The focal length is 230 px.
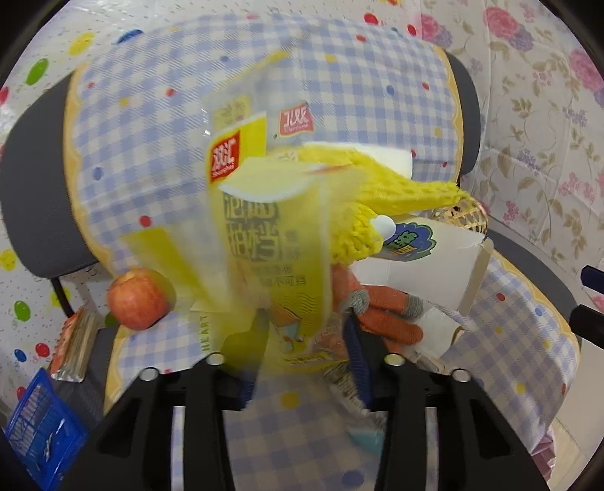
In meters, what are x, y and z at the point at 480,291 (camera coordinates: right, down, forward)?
(0.230, 0.045, 0.237)

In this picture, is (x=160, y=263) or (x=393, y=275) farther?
(x=160, y=263)

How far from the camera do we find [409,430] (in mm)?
44

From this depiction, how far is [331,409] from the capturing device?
0.15m

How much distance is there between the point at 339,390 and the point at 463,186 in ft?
2.14

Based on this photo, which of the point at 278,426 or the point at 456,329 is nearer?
the point at 278,426

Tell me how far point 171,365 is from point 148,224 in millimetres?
151

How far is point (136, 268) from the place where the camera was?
0.773 ft

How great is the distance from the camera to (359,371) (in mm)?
80

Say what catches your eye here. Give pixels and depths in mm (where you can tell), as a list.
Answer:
- apple (138, 298): 207 mm
- yellow noodle-sausage wrapper (264, 241)
- blue basket (34, 426)

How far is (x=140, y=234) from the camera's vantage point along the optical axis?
217 mm

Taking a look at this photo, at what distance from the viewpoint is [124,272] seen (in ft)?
0.77

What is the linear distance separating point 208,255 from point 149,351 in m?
0.13

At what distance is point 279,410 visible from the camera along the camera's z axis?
0.15 m

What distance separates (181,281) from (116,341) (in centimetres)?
12.6

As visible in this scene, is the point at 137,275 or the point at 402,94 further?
the point at 402,94

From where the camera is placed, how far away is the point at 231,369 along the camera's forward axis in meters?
0.07

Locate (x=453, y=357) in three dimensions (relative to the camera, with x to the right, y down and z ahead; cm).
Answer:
(14.2, 9.5, 17.2)
